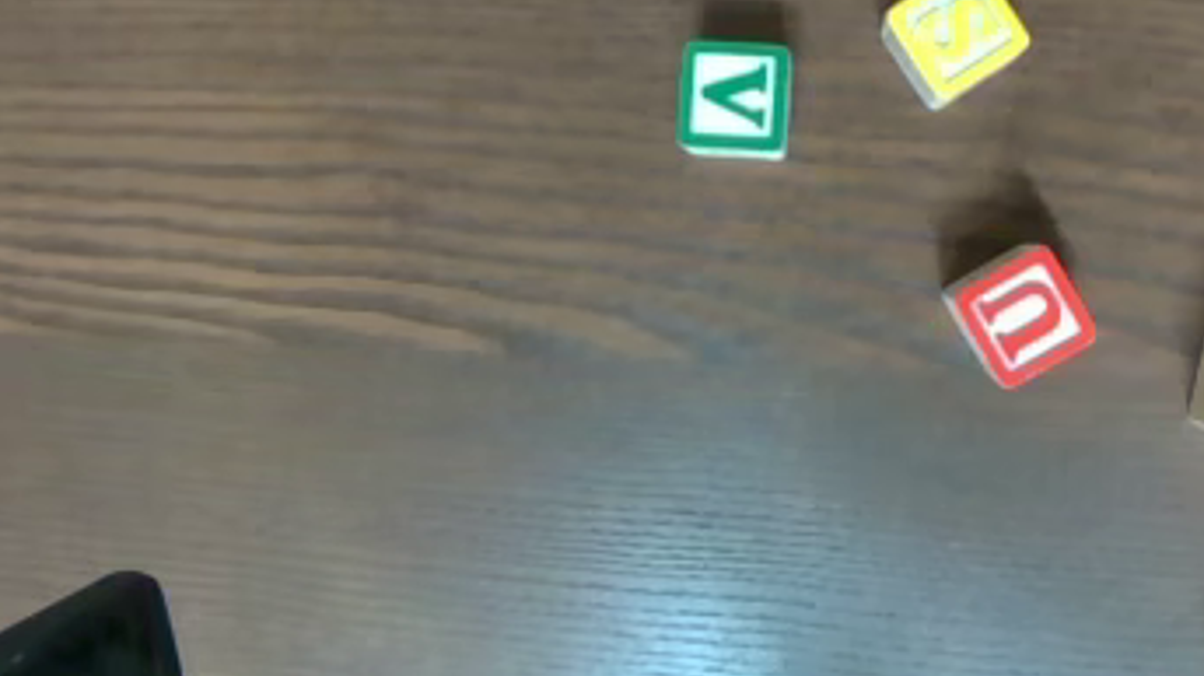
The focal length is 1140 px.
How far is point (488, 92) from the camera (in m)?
0.359
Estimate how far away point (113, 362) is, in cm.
37.1
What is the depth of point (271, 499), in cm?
36.6
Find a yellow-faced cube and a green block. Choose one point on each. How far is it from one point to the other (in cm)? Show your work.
Yellow-faced cube: at (957, 33), depth: about 31.6 cm
Green block: at (740, 75), depth: about 32.1 cm
Difference in the image plane: about 6.1 cm
Depth difference = 32.1 - 31.6 = 0.5 cm
Distance = sqrt(difference in the image plane^2 + depth difference^2) = sqrt(6.1^2 + 0.5^2) = 6.1 cm
